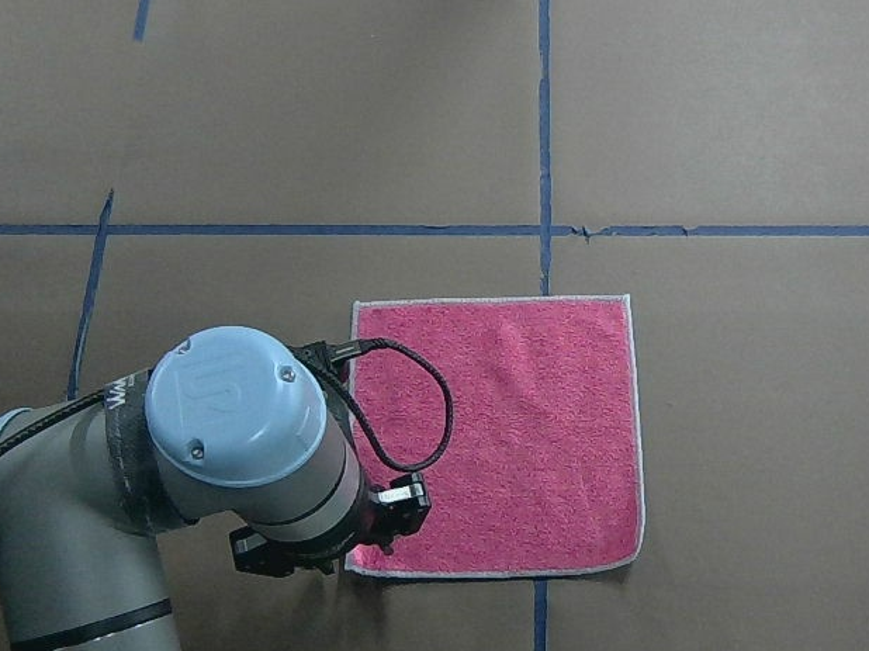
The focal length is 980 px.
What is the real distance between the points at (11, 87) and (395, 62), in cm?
36.5
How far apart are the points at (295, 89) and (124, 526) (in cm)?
57.2
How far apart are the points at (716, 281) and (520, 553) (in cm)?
29.6
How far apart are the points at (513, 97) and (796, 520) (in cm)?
47.3
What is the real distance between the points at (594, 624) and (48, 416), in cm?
44.2
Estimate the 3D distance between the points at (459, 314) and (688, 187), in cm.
24.7
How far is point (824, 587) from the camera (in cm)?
79.0
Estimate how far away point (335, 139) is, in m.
0.934
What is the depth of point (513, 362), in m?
0.845
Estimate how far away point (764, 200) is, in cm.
90.8
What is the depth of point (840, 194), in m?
0.915
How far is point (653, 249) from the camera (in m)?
0.894
